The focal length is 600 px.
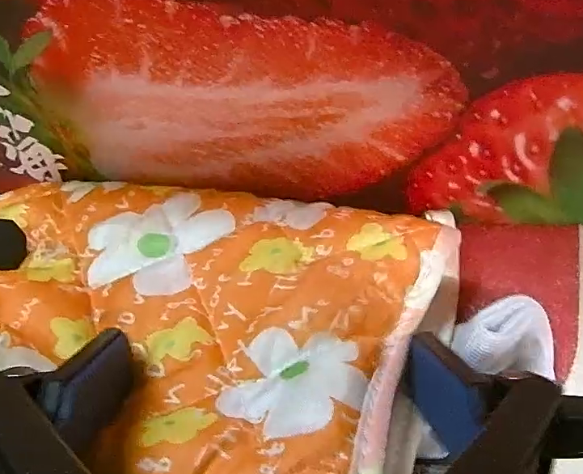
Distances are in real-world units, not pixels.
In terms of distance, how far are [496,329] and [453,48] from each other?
7.5cm

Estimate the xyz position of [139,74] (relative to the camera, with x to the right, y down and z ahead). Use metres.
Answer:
(-0.050, -0.053, 0.190)

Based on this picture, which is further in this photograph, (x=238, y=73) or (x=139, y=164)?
(x=139, y=164)

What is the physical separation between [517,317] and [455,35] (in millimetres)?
77

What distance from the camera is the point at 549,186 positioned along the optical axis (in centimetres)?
18.5

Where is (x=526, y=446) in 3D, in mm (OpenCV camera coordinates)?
(31, 28, 72)

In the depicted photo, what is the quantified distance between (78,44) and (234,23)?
5.9 cm

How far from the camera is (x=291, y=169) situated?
213 mm

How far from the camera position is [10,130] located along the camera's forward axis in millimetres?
240

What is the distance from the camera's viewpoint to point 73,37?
0.182 metres

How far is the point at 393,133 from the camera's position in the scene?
0.183 m

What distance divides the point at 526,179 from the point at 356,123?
0.059 meters

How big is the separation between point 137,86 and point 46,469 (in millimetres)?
153

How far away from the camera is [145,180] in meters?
0.243

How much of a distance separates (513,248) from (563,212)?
0.87 inches

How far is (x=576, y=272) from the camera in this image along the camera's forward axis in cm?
18.9

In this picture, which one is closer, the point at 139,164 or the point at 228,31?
the point at 228,31

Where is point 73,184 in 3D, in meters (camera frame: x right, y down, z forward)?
(-0.093, -0.022, 0.248)

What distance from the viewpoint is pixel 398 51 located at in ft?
0.513

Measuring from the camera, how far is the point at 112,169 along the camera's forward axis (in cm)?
24.3
